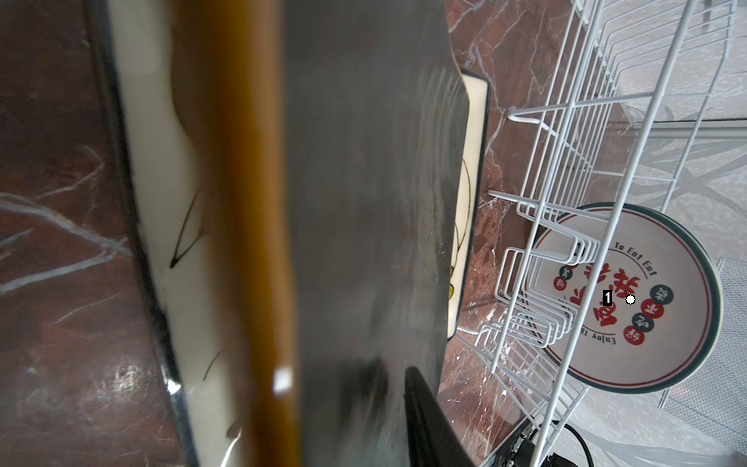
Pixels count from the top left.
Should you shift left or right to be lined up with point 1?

right

